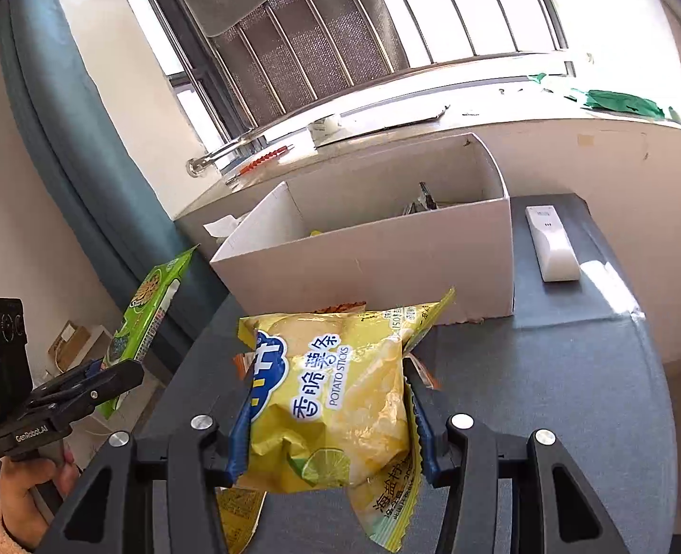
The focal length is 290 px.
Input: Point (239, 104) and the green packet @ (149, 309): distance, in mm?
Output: As the crow flies, point (239, 104) to the green packet @ (149, 309) is 976 millimeters.
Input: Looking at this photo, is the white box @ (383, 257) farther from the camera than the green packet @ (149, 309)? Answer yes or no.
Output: Yes
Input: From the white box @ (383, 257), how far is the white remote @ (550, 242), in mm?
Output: The Euclidean distance from the white box @ (383, 257) to the white remote @ (550, 242) measures 192 millimeters.
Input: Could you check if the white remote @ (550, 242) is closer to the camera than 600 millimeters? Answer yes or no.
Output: Yes
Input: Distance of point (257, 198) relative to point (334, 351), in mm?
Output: The vector from point (334, 351) to point (257, 198) has a length of 523 millimeters.
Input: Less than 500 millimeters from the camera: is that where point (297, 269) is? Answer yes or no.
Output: Yes
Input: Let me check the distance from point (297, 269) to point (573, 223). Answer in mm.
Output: The vector from point (297, 269) to point (573, 223) has a length of 355 millimeters.
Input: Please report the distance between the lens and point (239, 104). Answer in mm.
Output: The range from the camera to point (239, 104) is 875 millimeters.
